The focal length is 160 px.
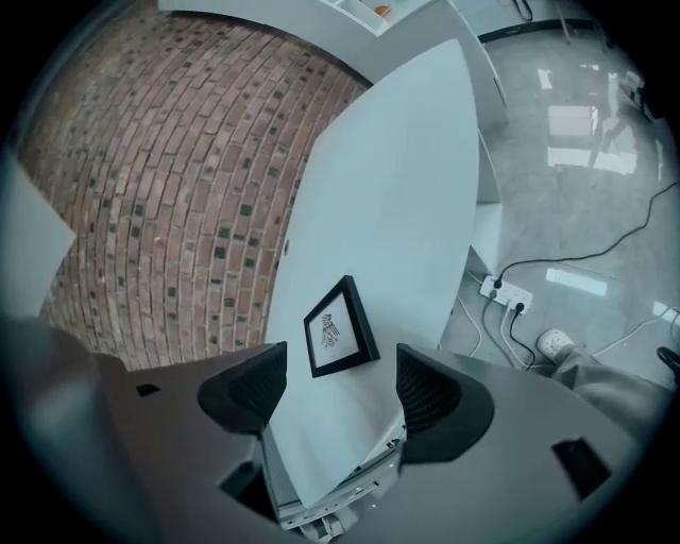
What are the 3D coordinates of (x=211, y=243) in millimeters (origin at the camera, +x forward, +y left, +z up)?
(505, 481, 94)

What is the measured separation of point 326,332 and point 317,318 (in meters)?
0.039

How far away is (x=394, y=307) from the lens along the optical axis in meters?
0.173

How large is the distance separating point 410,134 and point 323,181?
26.9 cm

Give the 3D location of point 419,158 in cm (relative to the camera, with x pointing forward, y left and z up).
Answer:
(16.6, -9.8, 13.7)

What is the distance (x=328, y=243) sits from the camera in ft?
1.043

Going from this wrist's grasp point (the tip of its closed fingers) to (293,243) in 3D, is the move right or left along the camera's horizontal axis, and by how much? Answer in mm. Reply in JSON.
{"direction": "left", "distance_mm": 145}

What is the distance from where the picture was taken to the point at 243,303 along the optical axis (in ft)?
2.008

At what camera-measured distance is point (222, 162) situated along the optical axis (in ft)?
1.489

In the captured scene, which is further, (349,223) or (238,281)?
(238,281)

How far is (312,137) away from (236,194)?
42.5 centimetres

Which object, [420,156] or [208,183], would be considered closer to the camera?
[420,156]

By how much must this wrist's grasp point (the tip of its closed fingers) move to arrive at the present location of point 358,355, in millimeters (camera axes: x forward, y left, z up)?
(78, -30, -55)

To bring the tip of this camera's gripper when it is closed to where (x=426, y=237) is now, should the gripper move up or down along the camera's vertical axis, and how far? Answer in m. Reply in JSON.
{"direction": "up", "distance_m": 0.085}

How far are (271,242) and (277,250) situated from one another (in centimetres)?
4.1

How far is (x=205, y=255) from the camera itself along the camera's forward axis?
0.499 meters

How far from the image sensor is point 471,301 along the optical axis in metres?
0.635

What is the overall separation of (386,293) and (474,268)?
62.8 cm

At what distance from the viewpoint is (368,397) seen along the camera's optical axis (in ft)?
0.571

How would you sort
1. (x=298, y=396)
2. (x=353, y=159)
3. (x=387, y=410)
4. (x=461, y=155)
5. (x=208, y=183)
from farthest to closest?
(x=208, y=183) → (x=298, y=396) → (x=353, y=159) → (x=387, y=410) → (x=461, y=155)

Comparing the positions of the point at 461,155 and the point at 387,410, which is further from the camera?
the point at 387,410

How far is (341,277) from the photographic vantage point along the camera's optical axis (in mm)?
263

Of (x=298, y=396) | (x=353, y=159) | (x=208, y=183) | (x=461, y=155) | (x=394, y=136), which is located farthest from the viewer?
(x=208, y=183)

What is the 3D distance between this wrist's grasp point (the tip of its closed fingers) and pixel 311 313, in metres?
0.196

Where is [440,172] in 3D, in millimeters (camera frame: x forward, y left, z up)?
(142, -108, 104)

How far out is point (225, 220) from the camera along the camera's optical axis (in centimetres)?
51.5

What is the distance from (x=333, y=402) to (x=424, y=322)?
220 mm
